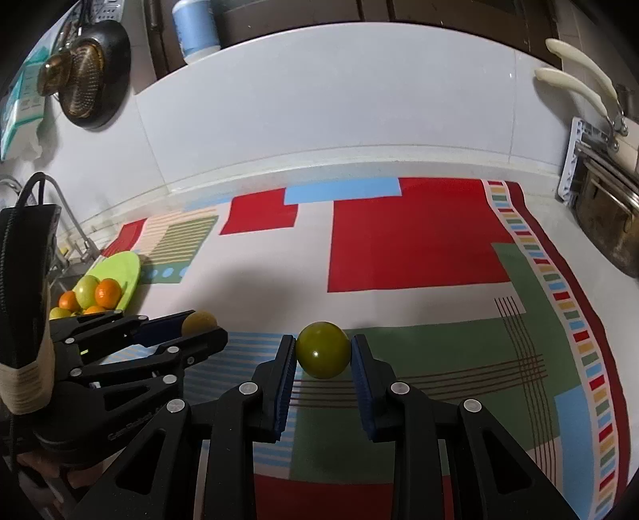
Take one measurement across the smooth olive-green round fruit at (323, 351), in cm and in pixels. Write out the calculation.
Actual span ≈ 2.7 cm
Edges: (323, 321), (323, 378)
Span in pixels = 378 - 321 = 57 px
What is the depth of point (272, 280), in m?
0.230
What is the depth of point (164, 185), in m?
0.358
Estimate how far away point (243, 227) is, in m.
0.305
